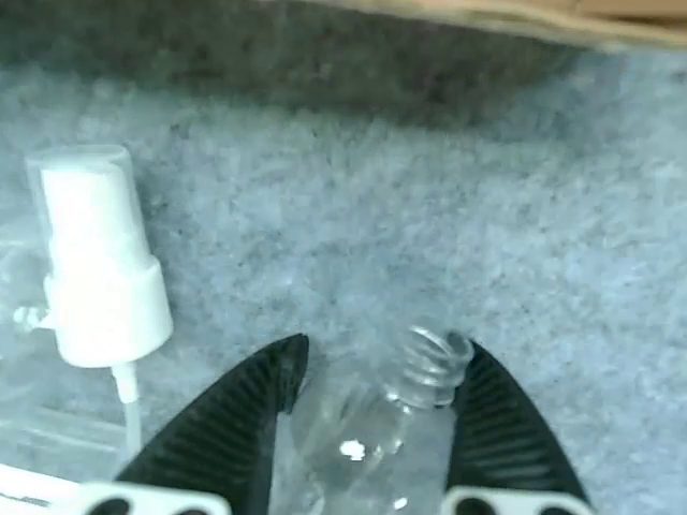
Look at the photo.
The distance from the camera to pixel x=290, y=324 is 4.7 inches.
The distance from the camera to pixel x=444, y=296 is 4.5 inches.
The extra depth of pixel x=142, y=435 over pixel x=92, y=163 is 1.7 inches.
